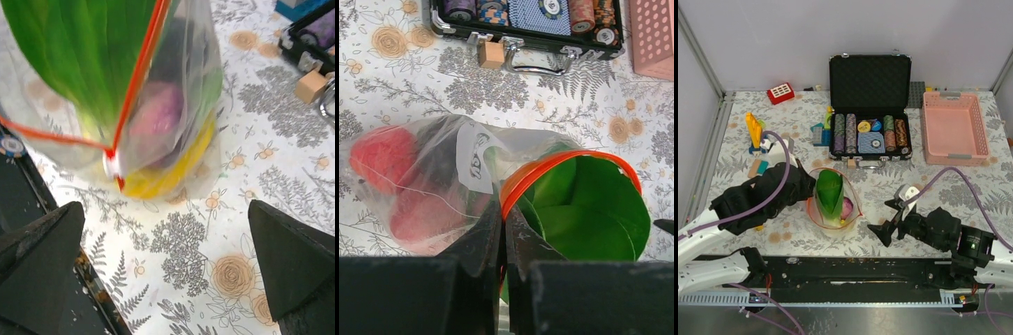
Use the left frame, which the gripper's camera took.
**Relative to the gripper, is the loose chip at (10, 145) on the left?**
yes

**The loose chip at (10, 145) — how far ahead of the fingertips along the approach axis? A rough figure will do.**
19 cm

